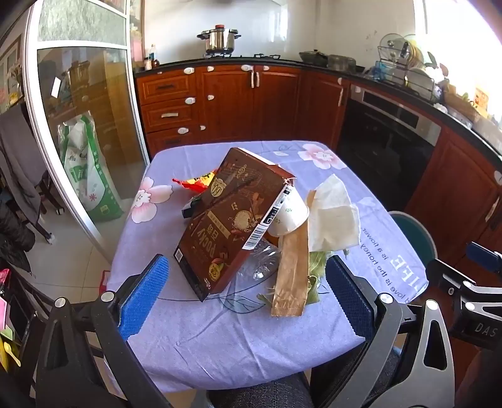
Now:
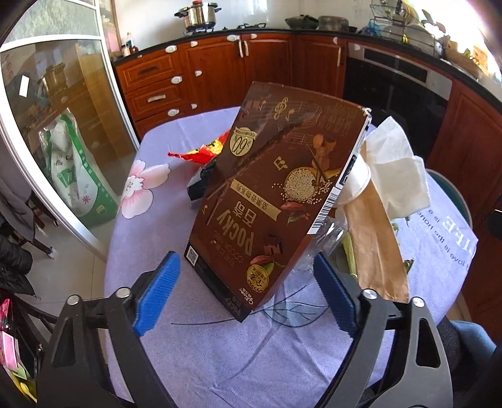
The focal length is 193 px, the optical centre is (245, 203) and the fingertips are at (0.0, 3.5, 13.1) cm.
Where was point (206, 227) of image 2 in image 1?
[190, 237]
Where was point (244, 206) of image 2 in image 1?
[213, 228]
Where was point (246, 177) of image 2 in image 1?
[216, 210]
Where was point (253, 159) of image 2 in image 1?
[221, 200]
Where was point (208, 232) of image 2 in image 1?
[191, 241]
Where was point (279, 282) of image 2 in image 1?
[227, 277]
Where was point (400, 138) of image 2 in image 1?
[341, 190]
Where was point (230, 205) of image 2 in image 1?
[205, 225]
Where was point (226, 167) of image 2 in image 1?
[207, 202]
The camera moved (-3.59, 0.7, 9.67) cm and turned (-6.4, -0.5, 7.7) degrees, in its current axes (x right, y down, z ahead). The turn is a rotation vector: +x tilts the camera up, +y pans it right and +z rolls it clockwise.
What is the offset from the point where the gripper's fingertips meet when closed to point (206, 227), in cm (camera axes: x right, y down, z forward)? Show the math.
In image 1: (190, 237)
Lens distortion: too large to triangulate
Depth by eye ≈ 17.7 cm
Right of the camera = (x - centre x) × depth / focal length = (206 - 245) × 17.7 / 193 = -3.6 cm
Down from the camera = (y - centre y) × depth / focal length = (227 - 203) × 17.7 / 193 = 2.2 cm
Offset = (right, down, depth) - fingertips = (-3.6, 2.2, 17.7) - (0.0, 3.5, 13.1) = (-3.6, -1.3, 4.6) cm
Between the fingers? no
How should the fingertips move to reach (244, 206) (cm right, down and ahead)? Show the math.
In image 1: (213, 228)
Lens distortion: small
Corrected for the turn = (213, 228) rotated by (6.4, 0.5, -7.7) degrees = (217, 210)
Parallax in x = 217 - 244 = -27 px
Pixels from centre = 217 - 245 = -28 px
Depth = (focal length × move right - pixels from centre × move ahead) / parallax = (193 × (-3.59) - (-28) × 9.67) / (-27) = (-692.87 - (-270.76)) / (-27) = -422.11 / (-27) = 15.6 cm
Right of the camera = (x - centre x) × depth / focal length = (244 - 245) × 15.6 / 193 = -0.1 cm
Down from the camera = (y - centre y) × depth / focal length = (206 - 203) × 15.6 / 193 = 0.2 cm
Offset = (right, down, depth) - fingertips = (-0.1, 0.2, 15.6) - (0.0, 3.5, 13.1) = (-0.1, -3.3, 2.5) cm
Between the fingers? no
